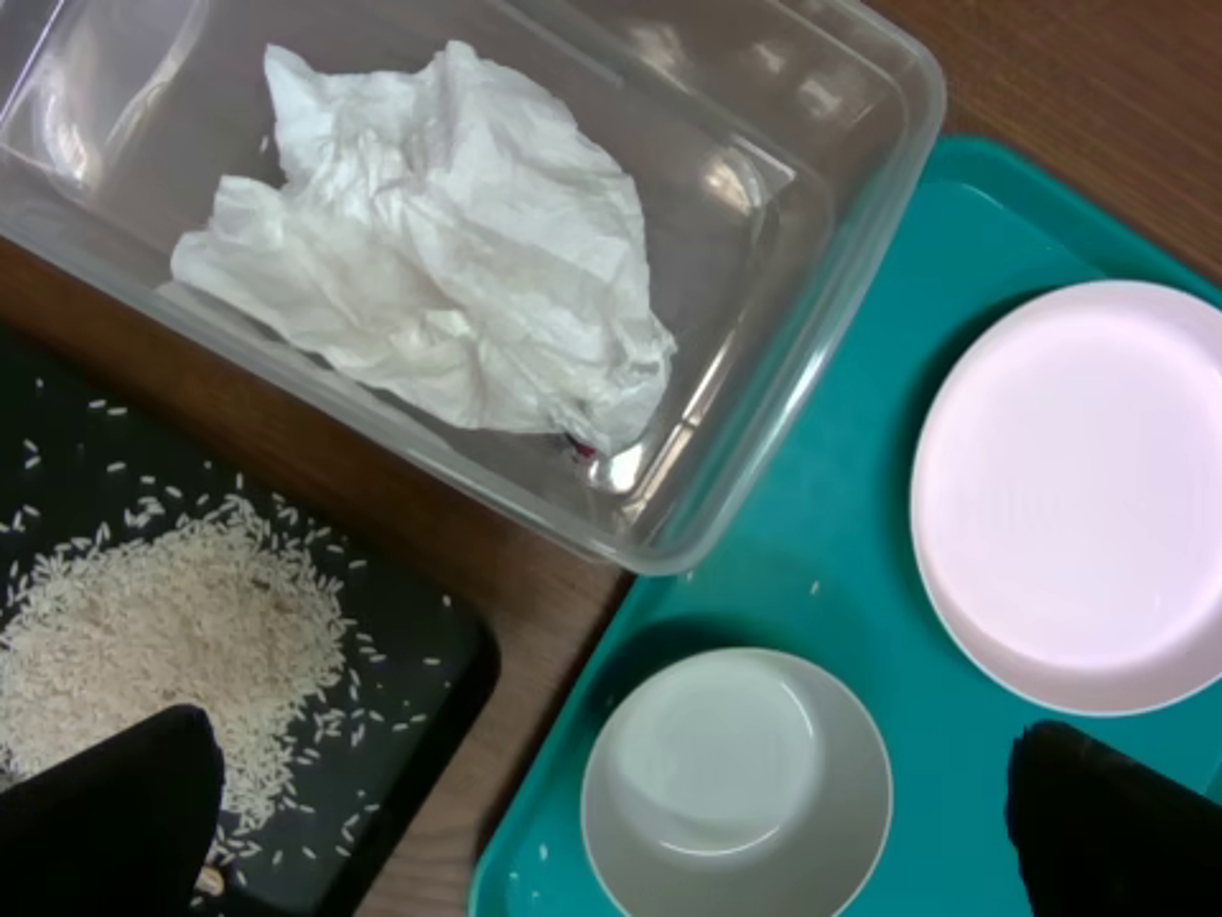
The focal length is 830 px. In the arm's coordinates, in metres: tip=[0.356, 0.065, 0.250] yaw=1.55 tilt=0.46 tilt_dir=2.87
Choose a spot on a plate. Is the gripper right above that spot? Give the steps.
Plate: pixel (1111, 480)
Where the gripper would land: (542, 533)
Offset right in the picture ≈ 0.258 m
Offset up in the picture ≈ 0.023 m
Picture right, in the arm's axes = (cos(yaw), sin(yaw)) = (cos(1.55), sin(1.55)) = (0.021, 1.000)
Picture up, in the arm's axes = (-sin(yaw), cos(yaw)) = (-1.000, 0.021)
Move = offset right × picture right + offset up × picture up = 0.258 × (0.021, 1.000) + 0.023 × (-1.000, 0.021) = (-0.018, 0.258) m
New position = tip + move = (0.356, 0.065) + (-0.018, 0.258) = (0.338, 0.323) m
Length of the move = √((-0.018)² + 0.258²) = 0.259 m
Lined up (within 0.02 m)? 0.259 ≥ 0.02, so no
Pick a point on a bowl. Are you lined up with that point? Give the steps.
Bowl: pixel (737, 780)
Where the gripper would land: (542, 533)
Offset right in the picture ≈ 0.085 m
Offset up in the picture ≈ -0.107 m
Picture right, in the arm's axes = (cos(yaw), sin(yaw)) = (cos(1.55), sin(1.55)) = (0.021, 1.000)
Picture up, in the arm's axes = (-sin(yaw), cos(yaw)) = (-1.000, 0.021)
Move = offset right × picture right + offset up × picture up = 0.085 × (0.021, 1.000) + (-0.107) × (-1.000, 0.021) = (0.109, 0.083) m
New position = tip + move = (0.356, 0.065) + (0.109, 0.083) = (0.465, 0.148) m
Length of the move = √(0.109² + 0.083²) = 0.137 m
Lined up (within 0.02 m)? 0.137 ≥ 0.02, so no
